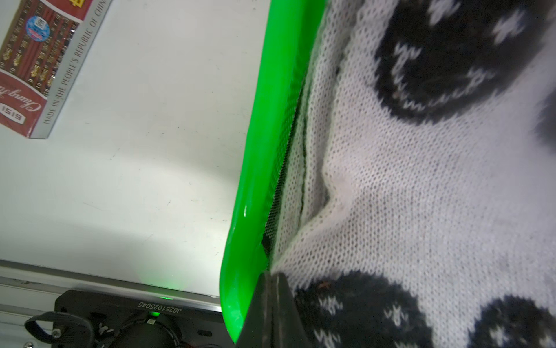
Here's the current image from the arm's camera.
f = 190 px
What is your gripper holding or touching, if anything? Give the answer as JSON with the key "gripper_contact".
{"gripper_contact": "the tips appear to be at the edge of the white and black knitted fabric"}

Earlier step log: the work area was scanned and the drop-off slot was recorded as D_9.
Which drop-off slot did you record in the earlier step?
The recorded drop-off slot was D_9.

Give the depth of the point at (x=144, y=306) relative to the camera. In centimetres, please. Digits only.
20.4

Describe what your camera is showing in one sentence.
A white knitted fabric with black patches and white flecks lies in or against a bright green-rimmed object on a white surface, with part of a red printed box at the upper left and black equipment along the bottom edge.

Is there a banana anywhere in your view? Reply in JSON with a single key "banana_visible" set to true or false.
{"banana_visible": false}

